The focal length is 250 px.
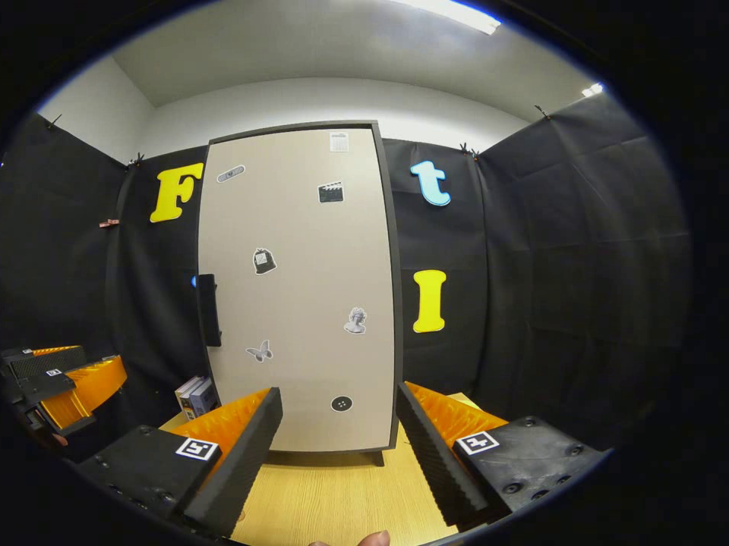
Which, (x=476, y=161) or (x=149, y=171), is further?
(x=476, y=161)

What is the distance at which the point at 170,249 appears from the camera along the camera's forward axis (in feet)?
2.51

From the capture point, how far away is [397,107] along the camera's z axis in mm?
1079

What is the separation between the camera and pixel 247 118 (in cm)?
93.5

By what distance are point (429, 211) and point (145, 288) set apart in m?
1.27

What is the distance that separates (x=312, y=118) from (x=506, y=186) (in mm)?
1067

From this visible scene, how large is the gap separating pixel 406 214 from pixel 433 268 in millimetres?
272

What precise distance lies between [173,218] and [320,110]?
3.337 feet

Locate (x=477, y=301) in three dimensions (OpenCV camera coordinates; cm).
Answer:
(50.7, 13.8, 99.7)

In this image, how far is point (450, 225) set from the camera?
1.00m

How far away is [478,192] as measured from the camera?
1.04 metres

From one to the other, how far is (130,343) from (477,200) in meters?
1.75

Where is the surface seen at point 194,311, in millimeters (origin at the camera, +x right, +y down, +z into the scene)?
(-681, 176, 798)

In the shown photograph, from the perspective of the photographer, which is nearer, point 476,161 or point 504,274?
point 504,274

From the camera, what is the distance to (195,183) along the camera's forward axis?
80.9 centimetres

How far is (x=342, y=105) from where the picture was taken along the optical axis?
3.402 feet

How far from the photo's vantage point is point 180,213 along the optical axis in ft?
2.57

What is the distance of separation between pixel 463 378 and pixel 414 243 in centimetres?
73.9

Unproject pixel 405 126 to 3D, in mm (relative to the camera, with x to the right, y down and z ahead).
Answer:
(251, -884, 1067)

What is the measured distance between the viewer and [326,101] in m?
1.03
